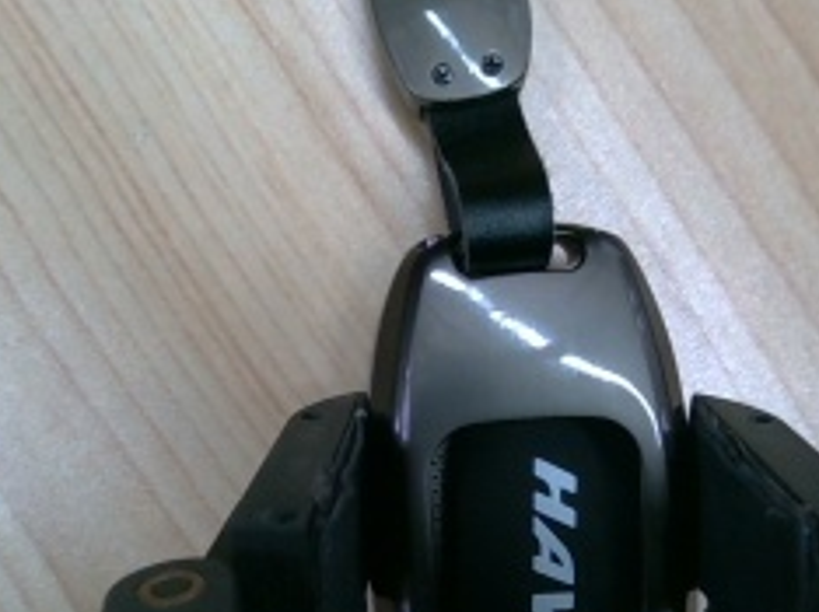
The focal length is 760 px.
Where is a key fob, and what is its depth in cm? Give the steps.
Location: (530, 585)
Endpoints: (384, 536), (670, 525)
Size in the image = sqrt((670 - 384)**2 + (536 - 525)**2) = 286 px
Physical size ~ 3.1 cm
Depth = focal length * physical size / size in the image = 760 * 3.1 / 286 = 8.2 cm
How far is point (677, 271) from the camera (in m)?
0.11
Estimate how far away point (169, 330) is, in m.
0.11
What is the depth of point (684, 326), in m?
0.11
